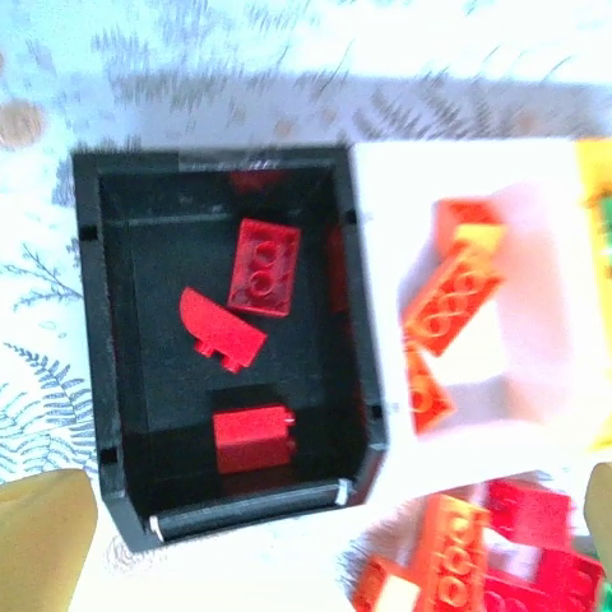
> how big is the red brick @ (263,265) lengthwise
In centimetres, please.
5.0
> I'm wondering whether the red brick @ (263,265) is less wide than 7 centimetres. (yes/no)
yes
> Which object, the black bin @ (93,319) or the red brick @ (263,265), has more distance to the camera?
red brick
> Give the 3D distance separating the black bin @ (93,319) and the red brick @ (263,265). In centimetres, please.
9.8
